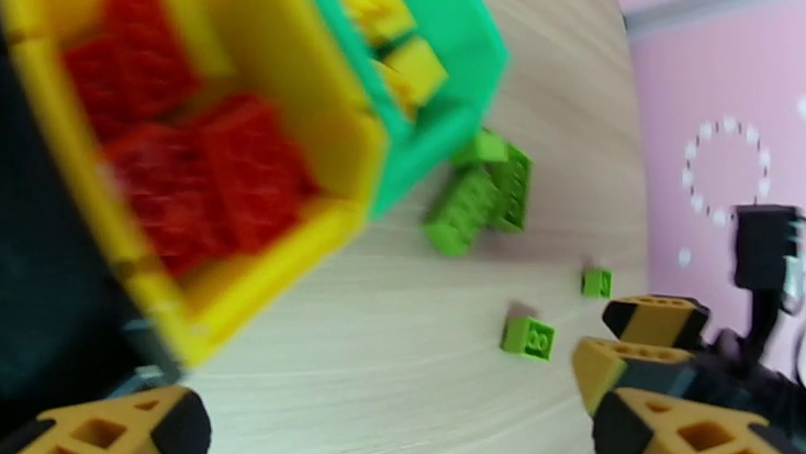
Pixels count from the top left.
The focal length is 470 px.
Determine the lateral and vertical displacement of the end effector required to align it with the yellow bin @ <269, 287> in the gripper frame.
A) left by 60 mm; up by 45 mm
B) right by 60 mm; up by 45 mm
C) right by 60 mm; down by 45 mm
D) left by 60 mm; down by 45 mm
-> D
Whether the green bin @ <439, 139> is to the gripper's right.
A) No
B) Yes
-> B
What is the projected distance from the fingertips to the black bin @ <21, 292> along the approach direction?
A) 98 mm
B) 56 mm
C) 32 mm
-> B
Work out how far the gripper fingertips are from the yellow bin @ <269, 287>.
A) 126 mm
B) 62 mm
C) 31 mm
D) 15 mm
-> A
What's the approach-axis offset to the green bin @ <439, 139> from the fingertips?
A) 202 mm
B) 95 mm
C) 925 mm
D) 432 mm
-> A
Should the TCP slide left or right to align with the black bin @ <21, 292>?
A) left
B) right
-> A
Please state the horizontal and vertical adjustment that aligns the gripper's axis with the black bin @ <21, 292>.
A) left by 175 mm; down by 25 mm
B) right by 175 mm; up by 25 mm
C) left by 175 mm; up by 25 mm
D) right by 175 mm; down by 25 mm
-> A
